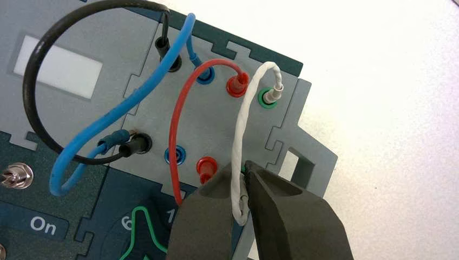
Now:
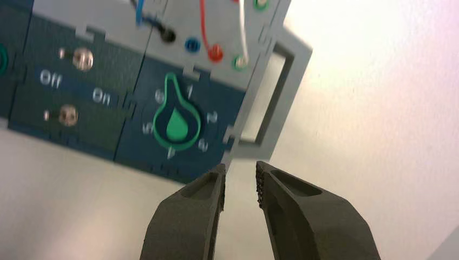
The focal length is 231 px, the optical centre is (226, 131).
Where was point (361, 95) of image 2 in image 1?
[385, 181]
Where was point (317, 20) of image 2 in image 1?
[330, 95]
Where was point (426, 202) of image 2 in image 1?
out of view
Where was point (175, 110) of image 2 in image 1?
[146, 257]
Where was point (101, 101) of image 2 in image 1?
[43, 229]
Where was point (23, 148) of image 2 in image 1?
out of view
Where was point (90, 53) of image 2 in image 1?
[27, 168]
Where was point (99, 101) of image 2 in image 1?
[40, 230]
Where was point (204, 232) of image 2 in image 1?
on the gripper
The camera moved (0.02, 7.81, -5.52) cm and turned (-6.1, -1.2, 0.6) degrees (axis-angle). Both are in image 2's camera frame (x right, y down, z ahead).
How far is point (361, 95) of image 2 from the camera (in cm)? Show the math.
In image 1: (385, 181)
Lens distortion: small
With the camera's turn undone = (385, 181) rotated by (6.1, 1.2, -0.6) degrees = (390, 155)
Parallax in y = 155 - 95 = 60 px
Pixels from centre = 155 - 131 = 24 px
Depth = (focal length * move down - pixels from centre * move ahead) / parallax = (231 * 7.81 - 24 * (-5.52)) / 60 = (1804.11 - (-132.48)) / 60 = 1936.59 / 60 = 32.3 cm
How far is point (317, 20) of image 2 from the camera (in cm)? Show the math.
In image 1: (330, 95)
Lens distortion: small
With the camera's turn undone = (330, 95) rotated by (6.1, 1.2, -0.6) degrees = (338, 68)
Parallax in y = 68 - 20 = 48 px
Pixels from centre = 68 - 131 = -63 px
Depth = (focal length * move down - pixels from centre * move ahead) / parallax = (231 * 7.81 - (-63) * (-5.52)) / 48 = (1804.11 - 347.76) / 48 = 1456.35 / 48 = 30.3 cm
